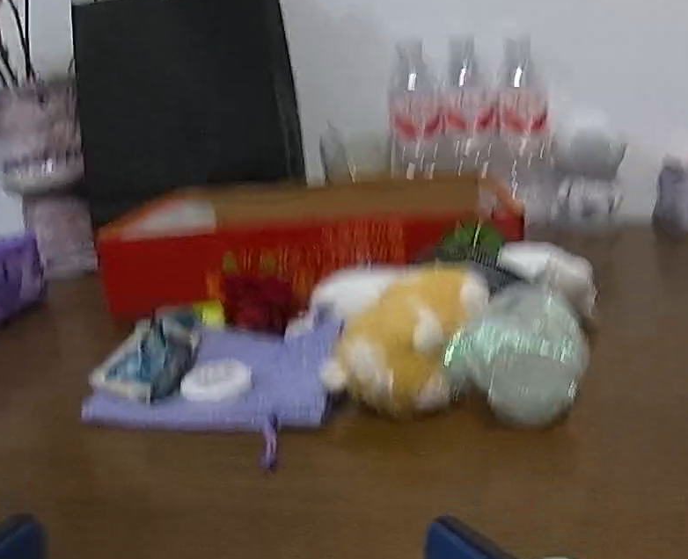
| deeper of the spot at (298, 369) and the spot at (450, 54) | The spot at (450, 54). |
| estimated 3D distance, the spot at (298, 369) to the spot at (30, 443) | 15.5 centimeters. |
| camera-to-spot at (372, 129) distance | 79.5 centimeters. |
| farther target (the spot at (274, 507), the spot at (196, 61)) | The spot at (196, 61). |
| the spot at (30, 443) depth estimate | 32.0 centimeters. |
